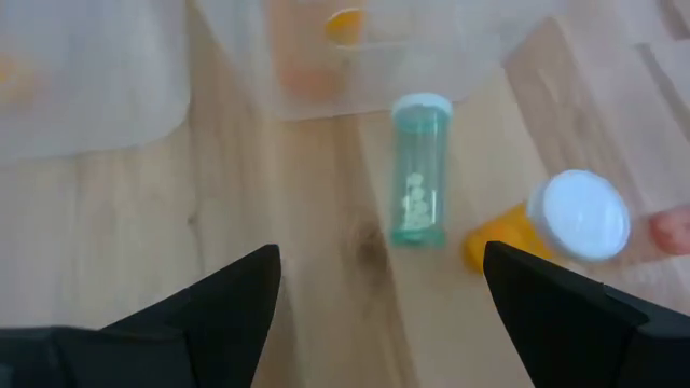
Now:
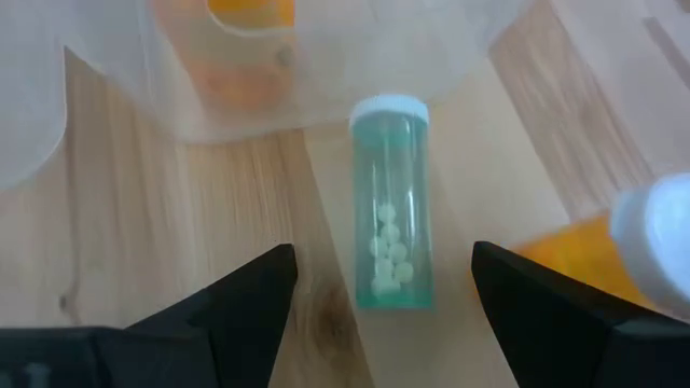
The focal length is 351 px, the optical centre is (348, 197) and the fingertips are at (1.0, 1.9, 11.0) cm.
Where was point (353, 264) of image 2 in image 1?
[388, 213]
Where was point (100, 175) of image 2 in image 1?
[212, 138]
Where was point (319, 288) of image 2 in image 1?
[362, 228]
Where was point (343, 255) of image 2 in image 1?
[381, 207]
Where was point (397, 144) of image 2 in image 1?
[427, 131]
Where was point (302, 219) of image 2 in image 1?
[353, 180]
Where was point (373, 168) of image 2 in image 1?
[408, 147]
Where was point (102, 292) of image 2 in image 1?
[215, 217]
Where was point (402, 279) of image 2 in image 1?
[423, 226]
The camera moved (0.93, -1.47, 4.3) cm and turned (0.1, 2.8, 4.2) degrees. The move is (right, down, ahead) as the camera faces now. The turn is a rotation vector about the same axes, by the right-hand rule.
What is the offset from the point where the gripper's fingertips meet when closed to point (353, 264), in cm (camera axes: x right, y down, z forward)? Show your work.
Match in image 1: (388, 213)
Lens distortion: small
Corrected for the turn = (388, 213) rotated by (-0.1, -2.8, -4.2) degrees = (372, 211)
Parallax in y = 211 - 264 = -53 px
Pixels from centre = 211 - 197 = 14 px
Depth = (focal length · move down - pixels from centre · move ahead) / parallax = (351 · (-1.47) - 14 · 4.3) / (-53) = (-515.97 - 60.2) / (-53) = -576.17 / (-53) = 10.9 cm
Right of the camera = (x - centre x) · depth / focal length = (353 - 348) · 10.9 / 351 = 0.2 cm
Down from the camera = (y - centre y) · depth / focal length = (264 - 197) · 10.9 / 351 = 2.1 cm
Offset = (right, down, depth) - fingertips = (0.2, 2.1, 10.9) - (1.0, 1.9, 11.0) = (-0.8, 0.2, -0.1) cm
Is that point where the fingertips would close? yes
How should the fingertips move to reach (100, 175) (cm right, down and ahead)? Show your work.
Match in image 1: (212, 138)
Lens distortion: small
Corrected for the turn = (212, 138) rotated by (-0.1, -2.8, -4.2) degrees = (188, 148)
Parallax in x = 188 - 100 = 88 px
Pixels from centre = 188 - 348 = -160 px
Depth = (focal length · move right - pixels from centre · move ahead) / parallax = (351 · 0.93 - (-160) · 4.3) / 88 = (326.43 - (-688)) / 88 = 1014.43 / 88 = 11.5 cm
Right of the camera = (x - centre x) · depth / focal length = (100 - 348) · 11.5 / 351 = -8.1 cm
Down from the camera = (y - centre y) · depth / focal length = (175 - 197) · 11.5 / 351 = -0.7 cm
Offset = (right, down, depth) - fingertips = (-8.1, -0.7, 11.5) - (1.0, 1.9, 11.0) = (-9.1, -2.6, 0.5) cm
Is that point where the fingertips would close? no
